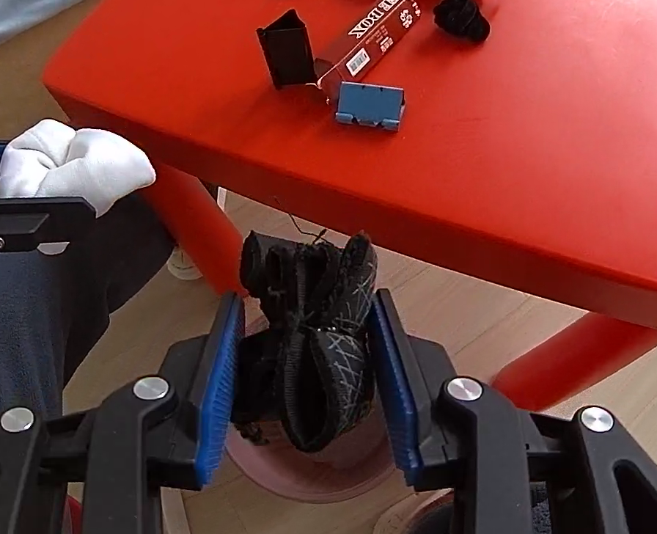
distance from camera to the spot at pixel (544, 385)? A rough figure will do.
0.44 m.
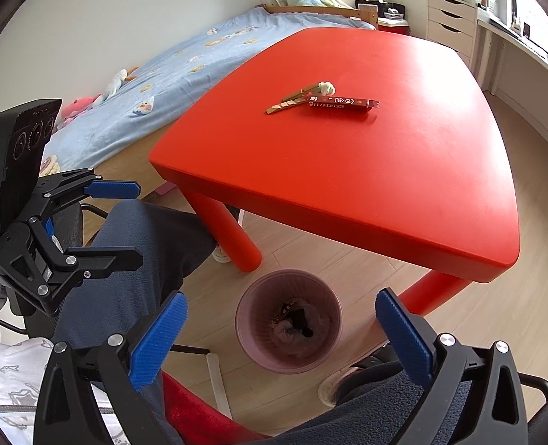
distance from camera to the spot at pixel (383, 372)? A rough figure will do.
0.17 m.
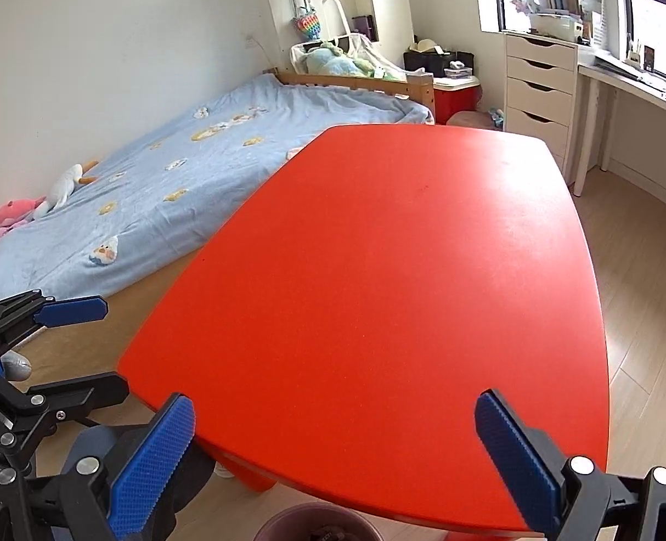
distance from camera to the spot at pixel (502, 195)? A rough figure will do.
0.45 m.
